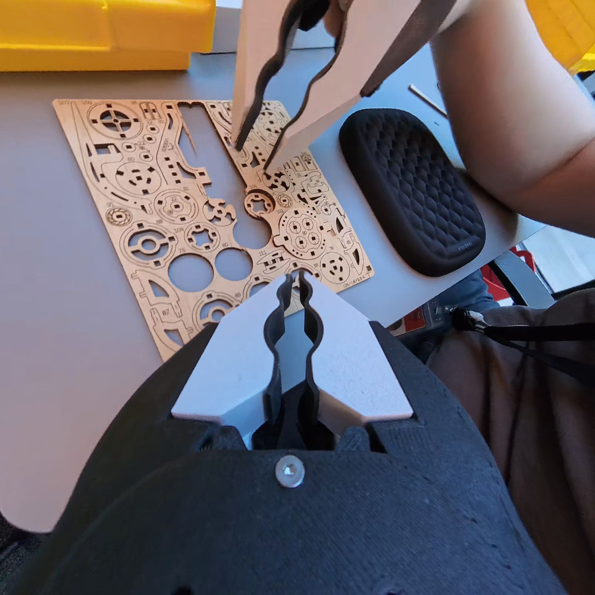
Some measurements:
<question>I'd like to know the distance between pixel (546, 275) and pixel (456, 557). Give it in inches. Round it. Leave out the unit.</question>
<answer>97</answer>
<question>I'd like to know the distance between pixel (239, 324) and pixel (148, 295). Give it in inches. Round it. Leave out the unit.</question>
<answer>3</answer>
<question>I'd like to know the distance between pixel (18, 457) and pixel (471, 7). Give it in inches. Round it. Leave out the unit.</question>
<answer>16</answer>
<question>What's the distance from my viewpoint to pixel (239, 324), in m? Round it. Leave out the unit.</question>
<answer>0.09</answer>
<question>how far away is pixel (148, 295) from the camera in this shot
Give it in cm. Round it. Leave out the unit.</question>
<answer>14</answer>
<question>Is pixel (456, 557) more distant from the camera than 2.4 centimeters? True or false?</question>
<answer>True.</answer>
